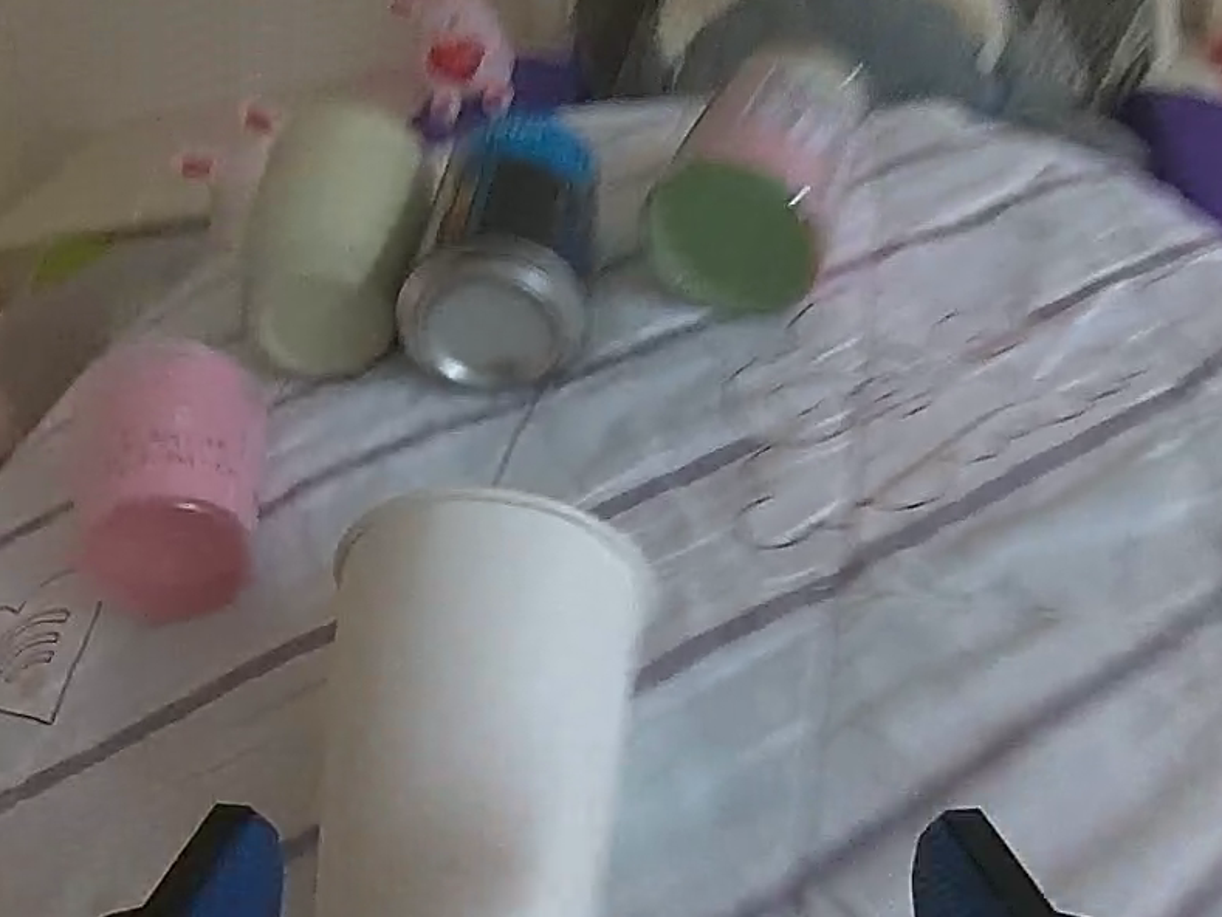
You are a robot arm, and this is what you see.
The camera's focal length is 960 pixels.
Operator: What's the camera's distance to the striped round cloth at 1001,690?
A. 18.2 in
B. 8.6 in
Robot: B.
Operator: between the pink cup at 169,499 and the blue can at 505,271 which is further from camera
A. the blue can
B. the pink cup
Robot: A.
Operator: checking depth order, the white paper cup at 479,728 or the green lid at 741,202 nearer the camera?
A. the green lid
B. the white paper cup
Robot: B.
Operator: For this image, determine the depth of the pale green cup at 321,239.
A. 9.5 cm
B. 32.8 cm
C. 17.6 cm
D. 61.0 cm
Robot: B.
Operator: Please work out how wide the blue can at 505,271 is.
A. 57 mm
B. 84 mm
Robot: A.
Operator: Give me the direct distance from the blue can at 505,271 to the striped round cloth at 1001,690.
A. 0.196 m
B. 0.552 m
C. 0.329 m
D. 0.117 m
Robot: A.
